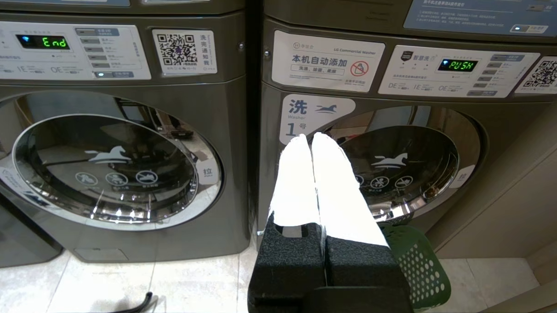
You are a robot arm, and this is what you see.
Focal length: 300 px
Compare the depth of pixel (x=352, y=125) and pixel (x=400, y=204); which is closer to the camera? pixel (x=352, y=125)
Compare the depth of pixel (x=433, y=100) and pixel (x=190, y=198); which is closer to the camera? pixel (x=433, y=100)
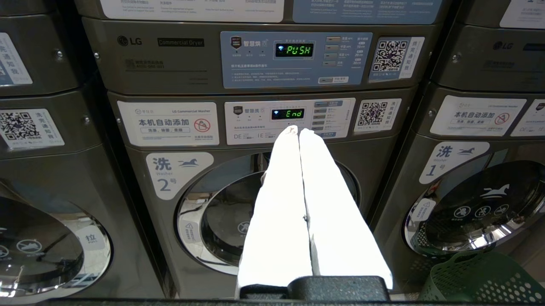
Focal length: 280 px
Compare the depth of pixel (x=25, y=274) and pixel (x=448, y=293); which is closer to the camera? pixel (x=25, y=274)
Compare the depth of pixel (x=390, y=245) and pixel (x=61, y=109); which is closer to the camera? pixel (x=61, y=109)
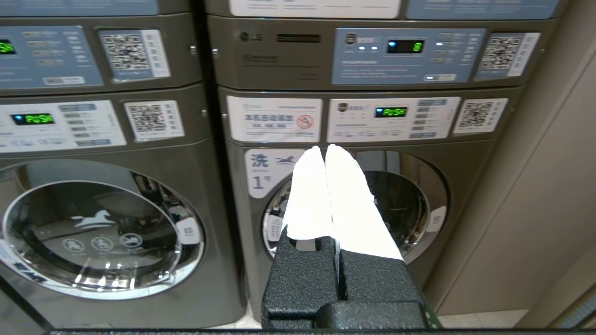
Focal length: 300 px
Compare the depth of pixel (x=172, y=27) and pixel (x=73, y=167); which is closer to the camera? pixel (x=172, y=27)
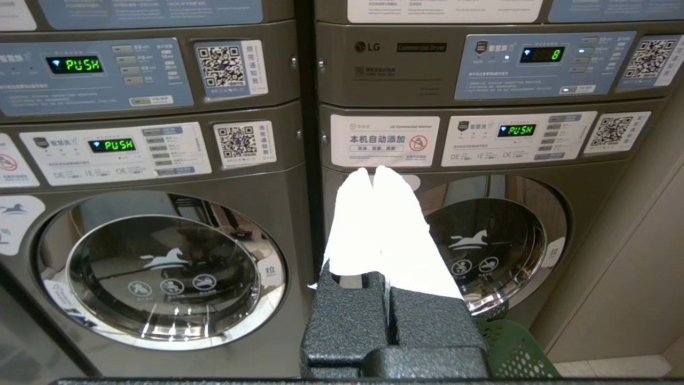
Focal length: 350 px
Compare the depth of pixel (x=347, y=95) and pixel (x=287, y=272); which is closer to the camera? pixel (x=347, y=95)
